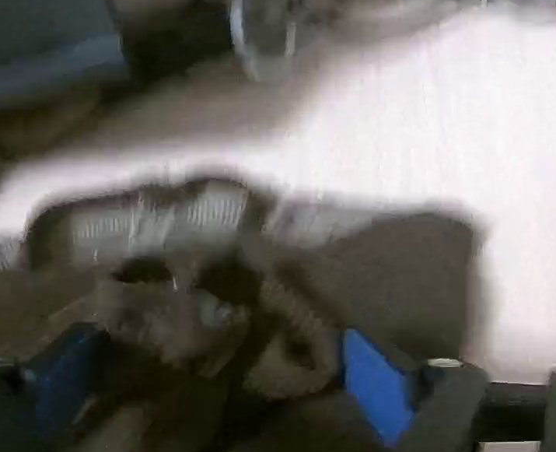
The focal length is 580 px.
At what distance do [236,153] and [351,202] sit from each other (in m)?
0.09

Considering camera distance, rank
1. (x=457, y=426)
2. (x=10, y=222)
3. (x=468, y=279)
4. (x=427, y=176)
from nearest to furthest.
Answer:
(x=457, y=426), (x=468, y=279), (x=427, y=176), (x=10, y=222)

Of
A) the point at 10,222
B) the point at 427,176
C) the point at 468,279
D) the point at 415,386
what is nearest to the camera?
the point at 415,386

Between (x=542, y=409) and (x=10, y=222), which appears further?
(x=10, y=222)

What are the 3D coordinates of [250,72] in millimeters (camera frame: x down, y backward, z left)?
(-113, -414, 20)

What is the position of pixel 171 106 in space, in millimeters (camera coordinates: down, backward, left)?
(-87, -410, 77)

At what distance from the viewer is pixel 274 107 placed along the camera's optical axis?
0.37 m

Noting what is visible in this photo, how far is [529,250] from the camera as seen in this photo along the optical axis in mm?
237

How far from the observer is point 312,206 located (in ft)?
0.95

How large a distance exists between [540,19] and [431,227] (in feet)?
0.75

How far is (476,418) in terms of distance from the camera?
82 mm

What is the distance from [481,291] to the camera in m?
0.23

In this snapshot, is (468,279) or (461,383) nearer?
(461,383)

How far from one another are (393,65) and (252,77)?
10.4 centimetres

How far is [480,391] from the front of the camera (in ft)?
0.29

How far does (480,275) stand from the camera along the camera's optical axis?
236 mm

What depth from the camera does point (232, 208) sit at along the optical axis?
295 mm

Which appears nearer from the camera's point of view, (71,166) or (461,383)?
(461,383)

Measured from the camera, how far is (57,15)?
0.25 metres

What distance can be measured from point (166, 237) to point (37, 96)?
0.339 feet

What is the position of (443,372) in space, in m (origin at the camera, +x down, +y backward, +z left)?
(0.025, -0.096, -0.029)

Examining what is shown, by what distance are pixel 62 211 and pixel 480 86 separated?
26.1 cm

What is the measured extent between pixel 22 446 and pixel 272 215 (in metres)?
0.23
